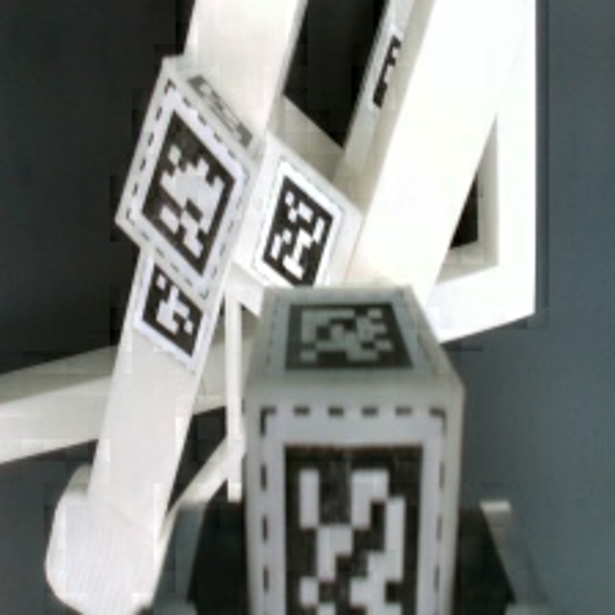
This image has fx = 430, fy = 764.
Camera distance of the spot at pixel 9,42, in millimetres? 238
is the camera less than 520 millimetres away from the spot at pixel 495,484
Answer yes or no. Yes.
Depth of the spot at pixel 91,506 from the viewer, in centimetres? 18.3
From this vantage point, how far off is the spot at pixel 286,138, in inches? 9.6
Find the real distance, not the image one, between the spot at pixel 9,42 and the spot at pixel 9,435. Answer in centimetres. 12.2
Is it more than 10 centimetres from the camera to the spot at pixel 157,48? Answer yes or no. Yes.
